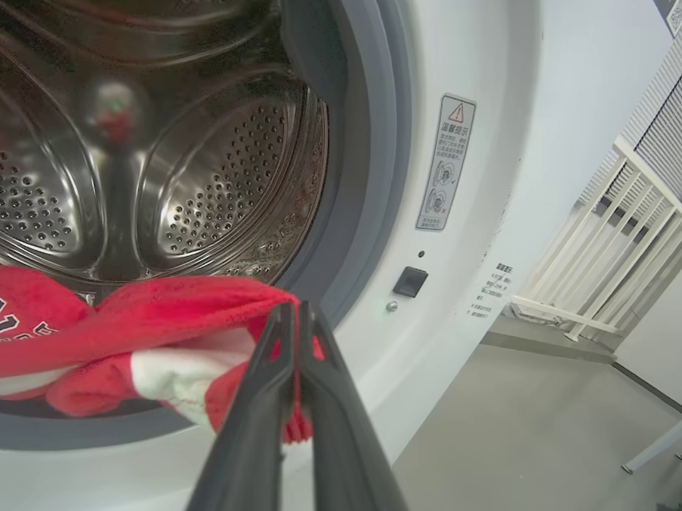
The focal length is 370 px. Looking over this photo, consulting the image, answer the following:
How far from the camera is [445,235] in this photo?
9.99 inches

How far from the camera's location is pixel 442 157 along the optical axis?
0.22 metres

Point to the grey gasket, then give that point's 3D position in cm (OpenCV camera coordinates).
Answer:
(371, 179), at (1.6, -4.2, 20.5)

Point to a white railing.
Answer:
(605, 239)

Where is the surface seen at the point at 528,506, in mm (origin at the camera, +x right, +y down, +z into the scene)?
(394, 530, 817)

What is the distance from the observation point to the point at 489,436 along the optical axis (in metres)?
0.99

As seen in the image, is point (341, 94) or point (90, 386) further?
point (341, 94)

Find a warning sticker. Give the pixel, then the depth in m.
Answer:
[445, 164], 0.225 m

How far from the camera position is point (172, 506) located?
0.26 m

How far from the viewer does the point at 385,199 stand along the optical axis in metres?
0.21

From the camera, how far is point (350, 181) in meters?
0.21

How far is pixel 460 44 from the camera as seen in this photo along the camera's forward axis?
0.628 ft

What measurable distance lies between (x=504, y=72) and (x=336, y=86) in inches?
3.59

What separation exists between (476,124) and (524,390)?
132.5 centimetres

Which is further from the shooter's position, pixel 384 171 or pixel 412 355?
pixel 412 355

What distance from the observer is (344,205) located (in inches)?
8.77

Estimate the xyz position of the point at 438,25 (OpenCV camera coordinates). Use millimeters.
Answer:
(47, -112, 183)

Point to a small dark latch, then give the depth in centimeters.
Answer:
(408, 281), 25.9 centimeters

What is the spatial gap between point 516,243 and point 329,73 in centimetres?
17.1

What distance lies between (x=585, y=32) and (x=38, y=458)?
1.304 ft
